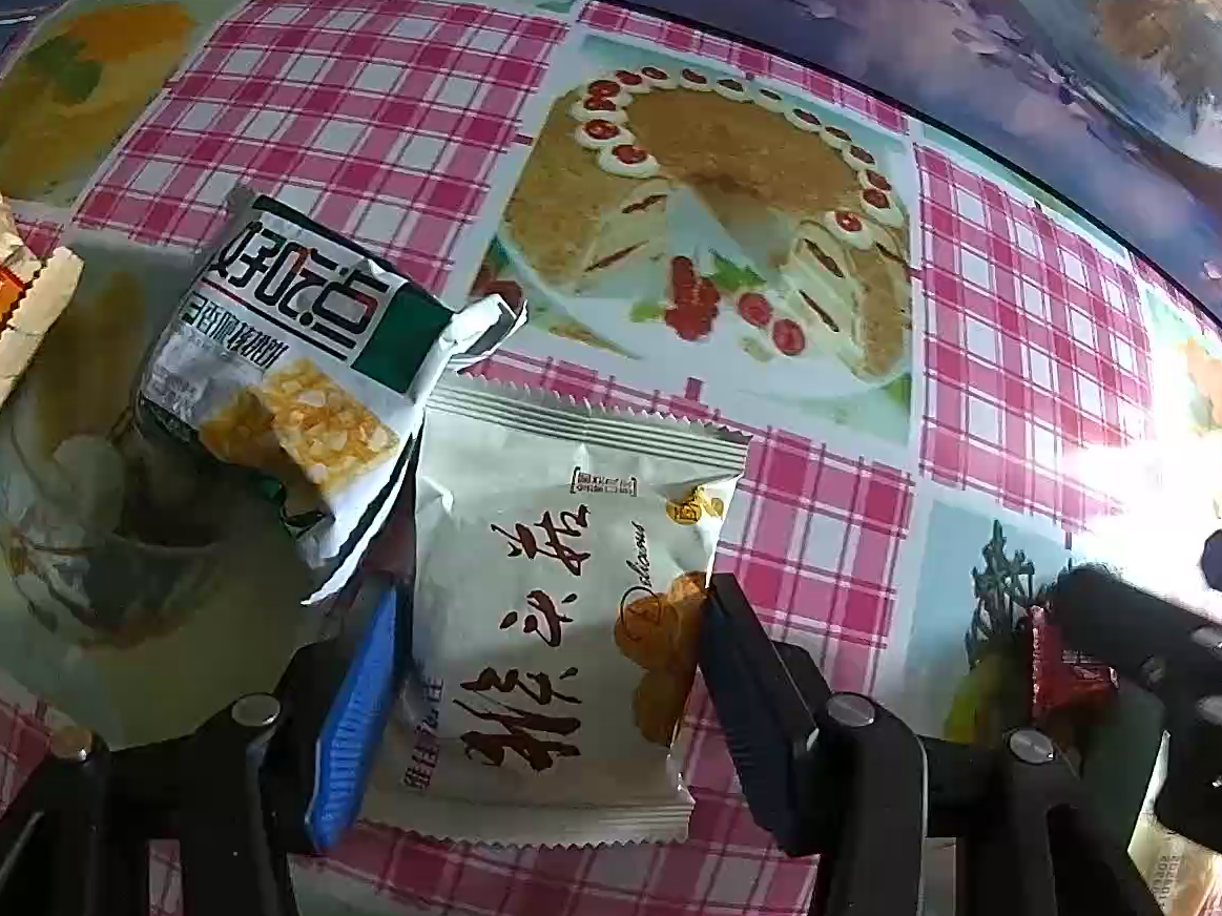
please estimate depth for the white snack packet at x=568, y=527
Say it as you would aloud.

one hundred seventeen millimetres

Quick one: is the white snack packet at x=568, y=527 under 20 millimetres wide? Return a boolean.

false

